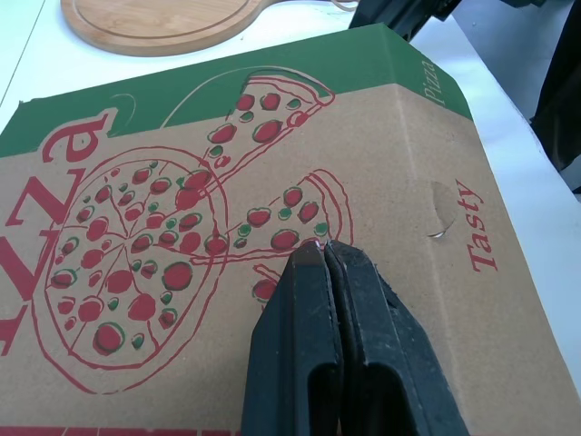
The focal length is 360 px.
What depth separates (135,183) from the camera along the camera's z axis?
146 millimetres

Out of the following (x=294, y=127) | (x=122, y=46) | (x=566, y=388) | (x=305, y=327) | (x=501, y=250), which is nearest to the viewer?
(x=305, y=327)

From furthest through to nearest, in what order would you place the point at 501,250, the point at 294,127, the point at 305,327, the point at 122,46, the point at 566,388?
the point at 122,46
the point at 294,127
the point at 501,250
the point at 566,388
the point at 305,327

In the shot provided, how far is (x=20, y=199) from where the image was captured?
0.159 m

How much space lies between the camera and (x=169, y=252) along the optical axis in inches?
4.83

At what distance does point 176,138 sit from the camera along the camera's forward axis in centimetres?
15.5

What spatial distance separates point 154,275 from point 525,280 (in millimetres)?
116

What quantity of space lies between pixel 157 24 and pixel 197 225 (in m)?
0.305

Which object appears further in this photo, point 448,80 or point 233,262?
point 448,80

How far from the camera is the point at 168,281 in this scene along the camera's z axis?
0.382 feet

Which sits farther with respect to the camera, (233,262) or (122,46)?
(122,46)

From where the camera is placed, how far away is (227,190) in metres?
0.131

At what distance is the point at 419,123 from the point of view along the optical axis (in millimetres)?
131

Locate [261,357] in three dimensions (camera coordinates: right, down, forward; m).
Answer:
(-0.005, 0.024, 0.063)

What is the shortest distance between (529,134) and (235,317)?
22.8 cm

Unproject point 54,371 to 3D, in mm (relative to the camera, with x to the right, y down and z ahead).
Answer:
(-72, 47, 109)

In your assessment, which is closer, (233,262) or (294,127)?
(233,262)

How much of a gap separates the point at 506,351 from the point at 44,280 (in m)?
0.149

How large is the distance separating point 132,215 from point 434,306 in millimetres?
110

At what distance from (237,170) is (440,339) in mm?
89

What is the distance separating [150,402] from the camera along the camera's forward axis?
0.315 ft

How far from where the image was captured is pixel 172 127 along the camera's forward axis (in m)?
0.159

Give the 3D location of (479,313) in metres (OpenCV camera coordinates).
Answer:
(0.049, 0.024, 0.092)
